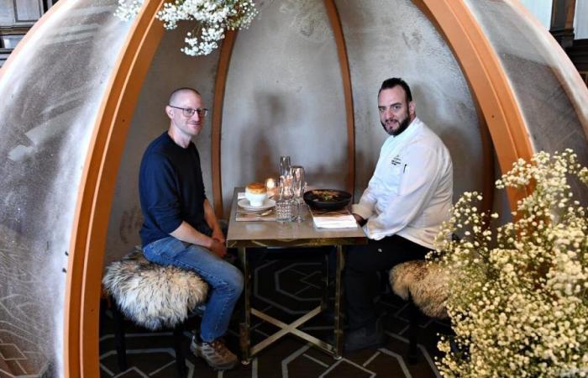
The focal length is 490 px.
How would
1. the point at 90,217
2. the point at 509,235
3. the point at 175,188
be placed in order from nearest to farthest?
1. the point at 509,235
2. the point at 90,217
3. the point at 175,188

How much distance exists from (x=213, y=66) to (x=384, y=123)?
4.94 feet

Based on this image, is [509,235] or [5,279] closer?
[509,235]

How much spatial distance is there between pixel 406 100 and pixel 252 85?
1.42 meters

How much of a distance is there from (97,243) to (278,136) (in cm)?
225

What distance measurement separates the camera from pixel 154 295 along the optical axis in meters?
2.44

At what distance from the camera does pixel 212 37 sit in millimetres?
2451

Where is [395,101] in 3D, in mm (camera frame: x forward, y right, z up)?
(3025, 631, 547)

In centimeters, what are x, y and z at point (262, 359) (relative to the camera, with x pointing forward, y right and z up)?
(283, -18, -99)

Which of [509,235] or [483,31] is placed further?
[483,31]

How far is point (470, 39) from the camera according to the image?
6.79 feet

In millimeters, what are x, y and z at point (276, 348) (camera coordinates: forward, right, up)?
(2938, -104, -963)

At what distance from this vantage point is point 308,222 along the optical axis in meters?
2.68

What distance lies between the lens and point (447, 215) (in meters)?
2.90

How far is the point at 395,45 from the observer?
370cm

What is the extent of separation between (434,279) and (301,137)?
75.2 inches

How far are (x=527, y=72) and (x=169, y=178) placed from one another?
1813 mm

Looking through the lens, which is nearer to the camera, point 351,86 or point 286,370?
point 286,370

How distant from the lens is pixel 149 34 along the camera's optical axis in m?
2.16

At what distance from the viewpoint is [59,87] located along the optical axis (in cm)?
214

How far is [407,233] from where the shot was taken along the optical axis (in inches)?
111

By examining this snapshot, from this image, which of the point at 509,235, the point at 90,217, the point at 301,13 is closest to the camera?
the point at 509,235

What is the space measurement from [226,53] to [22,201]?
85.3 inches
